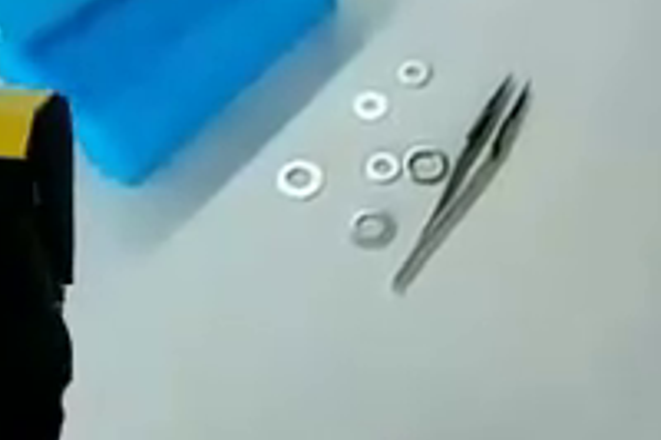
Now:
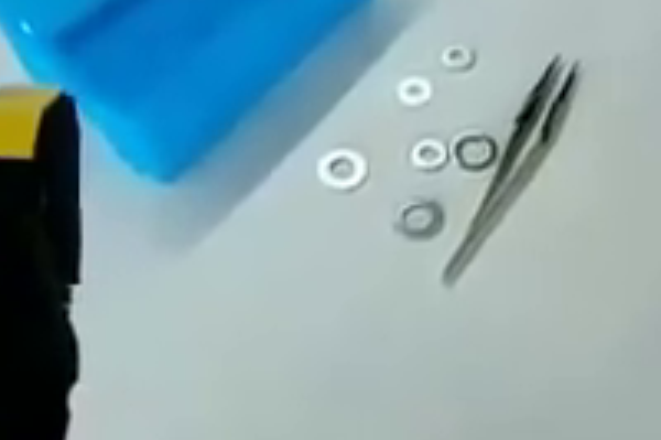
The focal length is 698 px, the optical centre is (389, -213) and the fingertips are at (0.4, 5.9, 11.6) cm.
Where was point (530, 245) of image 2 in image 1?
[486, 256]
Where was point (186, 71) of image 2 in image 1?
[153, 78]
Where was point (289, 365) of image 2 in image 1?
[247, 364]
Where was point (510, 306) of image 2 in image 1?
[467, 315]
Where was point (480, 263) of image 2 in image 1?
[430, 272]
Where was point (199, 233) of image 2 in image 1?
[164, 235]
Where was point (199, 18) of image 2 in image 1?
[166, 28]
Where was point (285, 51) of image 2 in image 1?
[248, 62]
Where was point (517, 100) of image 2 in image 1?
[470, 117]
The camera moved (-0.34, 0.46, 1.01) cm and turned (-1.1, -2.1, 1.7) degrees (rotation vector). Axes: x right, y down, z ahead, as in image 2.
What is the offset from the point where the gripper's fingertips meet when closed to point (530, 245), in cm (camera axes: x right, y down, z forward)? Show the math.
Match in image 1: (486, 256)
Lens distortion: too large to triangulate
Depth by eye: about 21.1 cm
Right of the camera: about 5.1 cm
Down from the camera: about 16.7 cm
Offset = (right, down, depth) - fingertips = (5.1, 16.7, 21.1) - (0.4, 5.9, 11.6) = (4.7, 10.8, 9.5) cm
Between the fingers? no
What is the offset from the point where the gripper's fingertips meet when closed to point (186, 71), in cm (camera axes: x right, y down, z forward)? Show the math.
Match in image 1: (153, 78)
Lens distortion: too large to triangulate
Depth by eye: about 23.0 cm
Right of the camera: about -7.3 cm
Down from the camera: about 10.3 cm
Offset = (right, down, depth) - fingertips = (-7.3, 10.3, 23.0) - (0.4, 5.9, 11.6) = (-7.7, 4.4, 11.4) cm
Between the fingers? no
